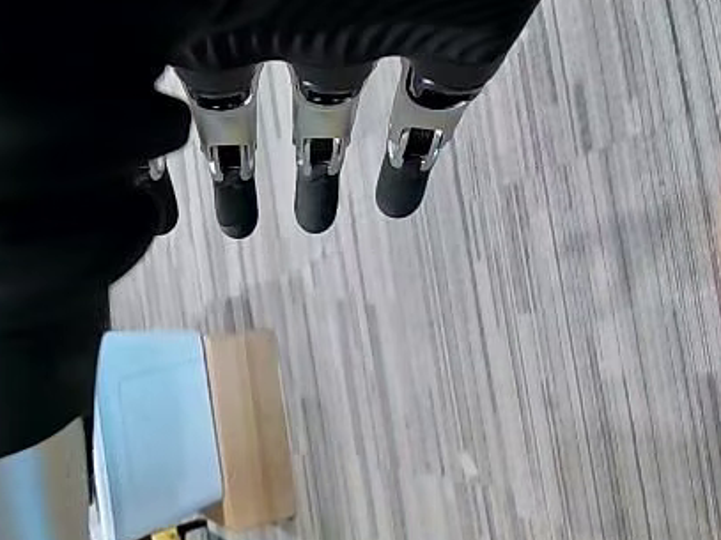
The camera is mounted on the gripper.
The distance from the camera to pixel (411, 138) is 6.0 in.
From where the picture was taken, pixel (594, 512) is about 26.4 in away.
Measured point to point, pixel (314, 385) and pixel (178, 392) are 10.9 in apart.
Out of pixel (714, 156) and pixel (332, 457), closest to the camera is pixel (714, 156).
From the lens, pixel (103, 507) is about 38.0 in away.
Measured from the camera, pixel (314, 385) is 42.3 in away.
